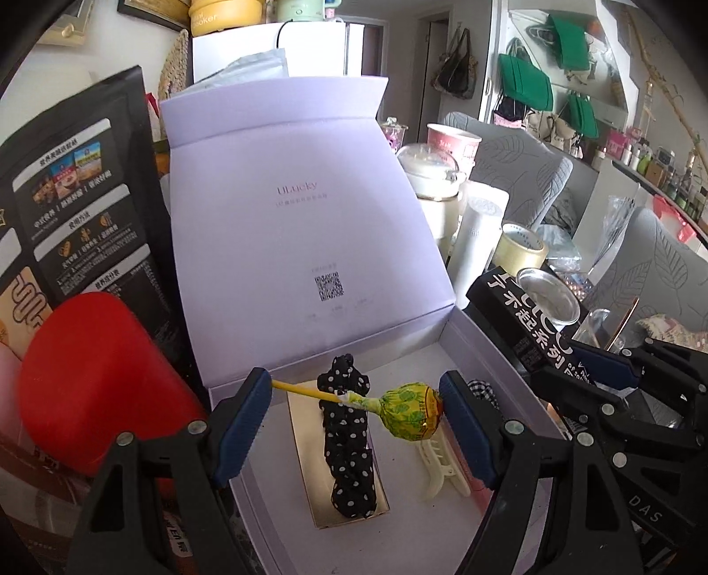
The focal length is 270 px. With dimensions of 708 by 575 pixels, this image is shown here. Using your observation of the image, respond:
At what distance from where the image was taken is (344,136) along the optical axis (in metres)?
0.24

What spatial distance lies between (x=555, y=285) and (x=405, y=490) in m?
0.31

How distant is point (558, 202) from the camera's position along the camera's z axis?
56.31 inches

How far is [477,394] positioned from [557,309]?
20.1 centimetres

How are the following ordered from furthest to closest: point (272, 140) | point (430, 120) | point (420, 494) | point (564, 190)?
1. point (430, 120)
2. point (564, 190)
3. point (272, 140)
4. point (420, 494)

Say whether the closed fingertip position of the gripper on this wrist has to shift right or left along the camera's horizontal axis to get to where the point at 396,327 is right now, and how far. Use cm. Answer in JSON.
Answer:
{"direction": "right", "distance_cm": 3.6}

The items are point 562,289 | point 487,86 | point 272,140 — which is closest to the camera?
point 272,140

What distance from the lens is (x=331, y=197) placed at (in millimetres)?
221

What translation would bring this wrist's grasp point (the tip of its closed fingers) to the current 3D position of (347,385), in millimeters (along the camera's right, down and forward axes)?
(-3, 16, 25)

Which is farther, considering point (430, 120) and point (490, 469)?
point (430, 120)

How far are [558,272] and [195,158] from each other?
1.76 m

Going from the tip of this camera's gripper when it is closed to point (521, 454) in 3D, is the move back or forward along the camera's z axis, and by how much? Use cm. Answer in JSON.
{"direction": "back", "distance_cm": 7.4}

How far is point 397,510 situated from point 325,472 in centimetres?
8.0

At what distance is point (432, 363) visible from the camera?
10.07 inches

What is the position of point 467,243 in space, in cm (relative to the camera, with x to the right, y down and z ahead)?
(11.7, -5.7, 25.7)

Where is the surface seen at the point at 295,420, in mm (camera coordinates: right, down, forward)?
(-36, 77, 158)

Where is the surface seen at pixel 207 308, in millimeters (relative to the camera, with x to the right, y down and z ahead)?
(-104, 6, 177)

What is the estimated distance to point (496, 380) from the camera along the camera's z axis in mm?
206

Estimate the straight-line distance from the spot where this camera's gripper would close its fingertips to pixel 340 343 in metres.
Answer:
0.07

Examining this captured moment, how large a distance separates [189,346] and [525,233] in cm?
51.5

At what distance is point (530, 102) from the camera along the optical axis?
3.630ft

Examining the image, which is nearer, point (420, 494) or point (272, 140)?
point (420, 494)

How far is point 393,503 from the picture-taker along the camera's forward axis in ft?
0.53

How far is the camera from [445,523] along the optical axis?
147 millimetres

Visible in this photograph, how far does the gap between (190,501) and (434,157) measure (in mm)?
320

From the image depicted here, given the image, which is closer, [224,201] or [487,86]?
[224,201]

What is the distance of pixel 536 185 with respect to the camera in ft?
1.44
